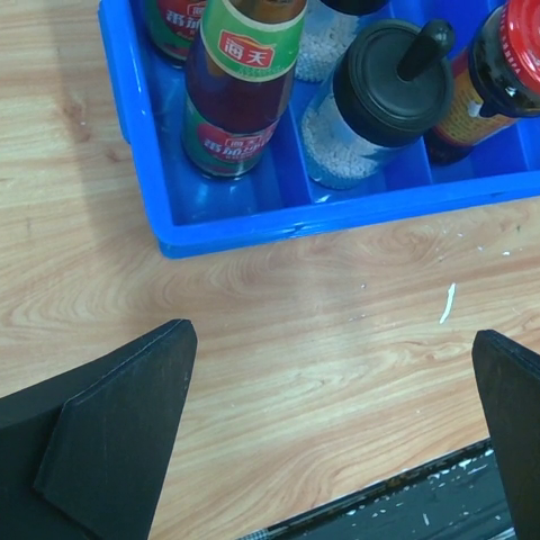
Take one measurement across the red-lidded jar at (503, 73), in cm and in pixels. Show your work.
True size ≈ 5.6 cm
Edge pixels: (479, 28), (527, 117)
Size in pixels = √((527 − 479)² + (117 − 28)²) = 101 px
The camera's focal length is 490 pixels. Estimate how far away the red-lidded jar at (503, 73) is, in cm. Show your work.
Distance = focal length × true size ÷ size in pixels = 490 × 5.6 ÷ 101 = 27.2 cm
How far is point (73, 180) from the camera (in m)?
0.298
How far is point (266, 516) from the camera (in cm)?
31.8
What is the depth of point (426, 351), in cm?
37.0
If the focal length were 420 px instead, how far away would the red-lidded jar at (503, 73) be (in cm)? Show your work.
Distance = focal length × true size ÷ size in pixels = 420 × 5.6 ÷ 101 = 23.3 cm
